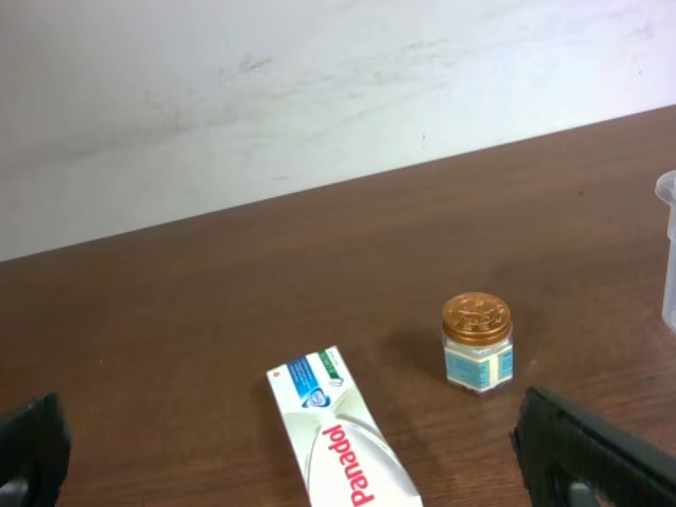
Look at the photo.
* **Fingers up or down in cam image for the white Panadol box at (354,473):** down
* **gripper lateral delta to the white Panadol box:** 0.03m right
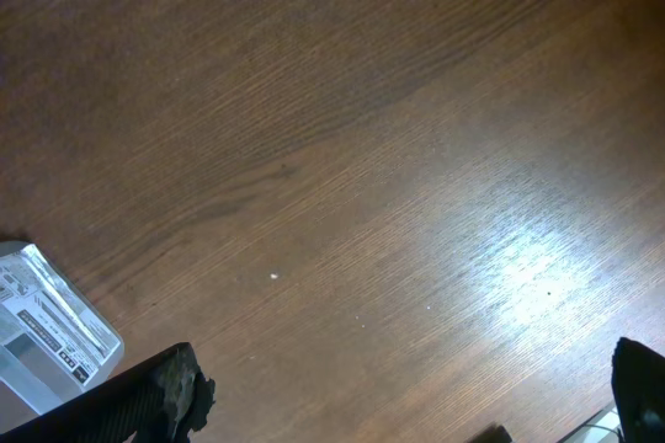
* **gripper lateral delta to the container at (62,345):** 0.20m left
